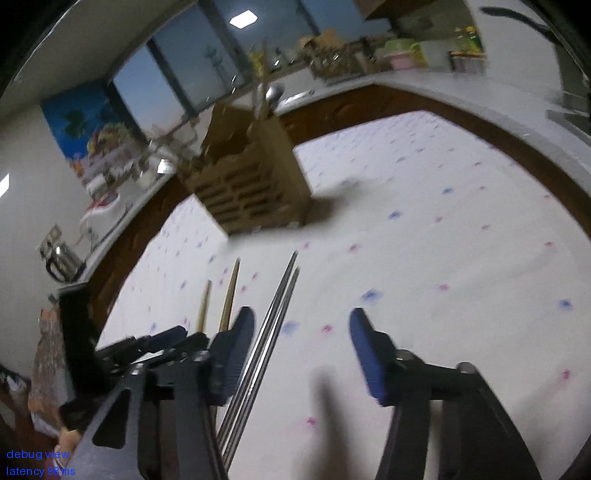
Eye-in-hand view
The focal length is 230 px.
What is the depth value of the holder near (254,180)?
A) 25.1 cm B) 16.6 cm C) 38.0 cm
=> A)
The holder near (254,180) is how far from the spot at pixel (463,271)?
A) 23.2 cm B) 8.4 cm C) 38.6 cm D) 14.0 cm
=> A)
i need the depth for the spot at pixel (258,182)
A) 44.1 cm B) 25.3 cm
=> B)
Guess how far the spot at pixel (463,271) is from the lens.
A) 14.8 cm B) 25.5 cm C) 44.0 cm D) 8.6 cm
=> A)
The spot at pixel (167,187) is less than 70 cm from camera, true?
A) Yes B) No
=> B)
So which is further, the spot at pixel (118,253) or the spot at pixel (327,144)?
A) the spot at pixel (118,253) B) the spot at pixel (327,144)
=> A)
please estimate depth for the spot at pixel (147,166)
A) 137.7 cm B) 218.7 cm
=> A)
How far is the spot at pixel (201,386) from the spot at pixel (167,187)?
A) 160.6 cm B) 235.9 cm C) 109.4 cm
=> A)
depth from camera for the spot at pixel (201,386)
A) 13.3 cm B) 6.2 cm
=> B)
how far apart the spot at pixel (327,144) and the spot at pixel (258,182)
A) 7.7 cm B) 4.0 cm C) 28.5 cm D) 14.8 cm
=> C)
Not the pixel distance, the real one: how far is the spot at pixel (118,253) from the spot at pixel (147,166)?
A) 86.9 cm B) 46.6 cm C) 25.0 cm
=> A)
